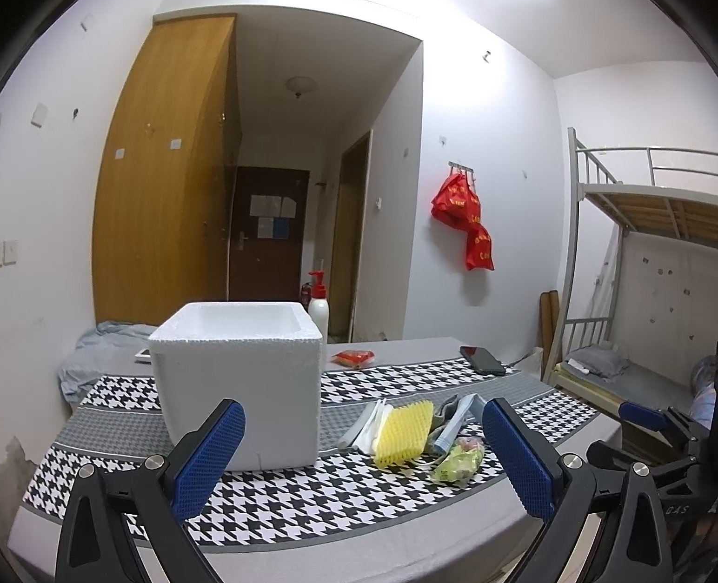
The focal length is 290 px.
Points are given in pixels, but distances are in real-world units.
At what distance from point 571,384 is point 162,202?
2.360m

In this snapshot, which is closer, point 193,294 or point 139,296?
point 139,296

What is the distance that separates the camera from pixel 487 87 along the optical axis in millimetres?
1588

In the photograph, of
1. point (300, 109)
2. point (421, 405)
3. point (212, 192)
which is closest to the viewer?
point (421, 405)

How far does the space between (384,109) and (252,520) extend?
2.479 meters

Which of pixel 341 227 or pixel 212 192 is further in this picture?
pixel 341 227

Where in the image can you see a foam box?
[240, 379]

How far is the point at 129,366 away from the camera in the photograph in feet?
1.459

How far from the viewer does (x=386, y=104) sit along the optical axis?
1.948 m

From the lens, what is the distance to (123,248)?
3.730 feet

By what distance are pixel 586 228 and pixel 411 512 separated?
261.5 cm

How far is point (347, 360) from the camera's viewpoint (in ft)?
1.926

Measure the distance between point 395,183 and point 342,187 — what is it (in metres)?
1.265

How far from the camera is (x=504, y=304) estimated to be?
193.5cm

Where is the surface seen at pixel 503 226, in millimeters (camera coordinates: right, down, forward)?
(1016, -481, 1815)

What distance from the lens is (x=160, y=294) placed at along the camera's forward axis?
1.257m

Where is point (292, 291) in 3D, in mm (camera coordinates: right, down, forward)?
(-954, -3, 4060)

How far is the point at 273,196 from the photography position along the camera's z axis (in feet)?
12.264
